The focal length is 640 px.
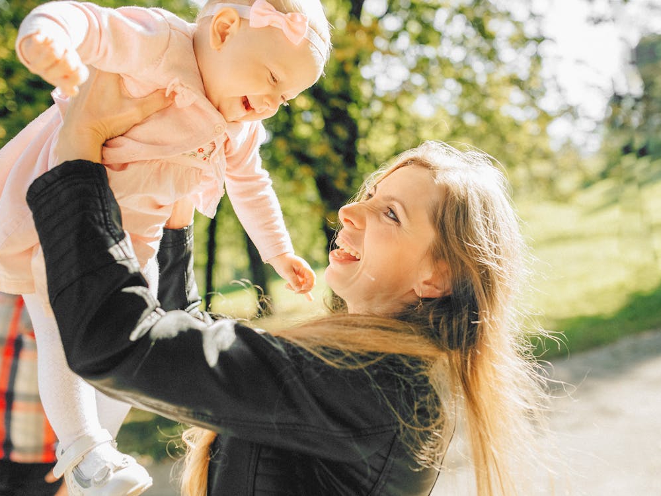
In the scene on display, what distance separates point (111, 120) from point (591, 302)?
1056 centimetres

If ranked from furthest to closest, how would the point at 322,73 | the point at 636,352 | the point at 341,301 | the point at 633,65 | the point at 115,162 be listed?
the point at 633,65 → the point at 636,352 → the point at 341,301 → the point at 322,73 → the point at 115,162

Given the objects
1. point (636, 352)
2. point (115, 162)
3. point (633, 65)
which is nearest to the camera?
point (115, 162)

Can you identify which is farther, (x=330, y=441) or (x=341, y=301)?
(x=341, y=301)

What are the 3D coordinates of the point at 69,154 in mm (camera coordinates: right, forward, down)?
(-478, 1177, -171)

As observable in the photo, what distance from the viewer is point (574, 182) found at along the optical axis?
830 cm

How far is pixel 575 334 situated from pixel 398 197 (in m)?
7.72

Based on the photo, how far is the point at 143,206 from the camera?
1.41m

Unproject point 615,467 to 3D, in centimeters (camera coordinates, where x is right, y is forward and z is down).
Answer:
(219, 496, 169)

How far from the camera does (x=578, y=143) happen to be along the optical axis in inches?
293

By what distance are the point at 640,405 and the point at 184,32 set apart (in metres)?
6.10

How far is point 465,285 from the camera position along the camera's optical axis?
1.57 m

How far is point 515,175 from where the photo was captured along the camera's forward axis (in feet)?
24.0

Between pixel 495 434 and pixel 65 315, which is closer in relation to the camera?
pixel 65 315

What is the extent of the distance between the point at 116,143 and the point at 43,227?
273 mm

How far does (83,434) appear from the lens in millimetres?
1410

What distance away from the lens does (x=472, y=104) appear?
20.1 ft

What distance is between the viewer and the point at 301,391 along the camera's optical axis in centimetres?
118

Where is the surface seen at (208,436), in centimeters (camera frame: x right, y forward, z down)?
(-29, 154, 45)

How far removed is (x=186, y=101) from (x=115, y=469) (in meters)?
0.79

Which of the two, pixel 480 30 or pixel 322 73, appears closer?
pixel 322 73

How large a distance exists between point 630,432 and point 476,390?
4830 mm

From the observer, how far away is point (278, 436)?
118 centimetres
